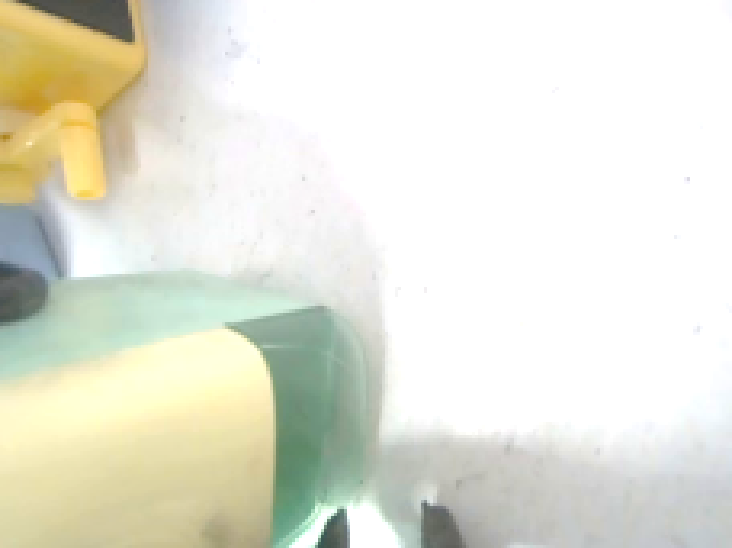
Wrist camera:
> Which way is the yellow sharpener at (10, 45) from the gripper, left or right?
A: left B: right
A
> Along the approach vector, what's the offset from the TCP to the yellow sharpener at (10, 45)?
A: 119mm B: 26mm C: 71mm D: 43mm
C
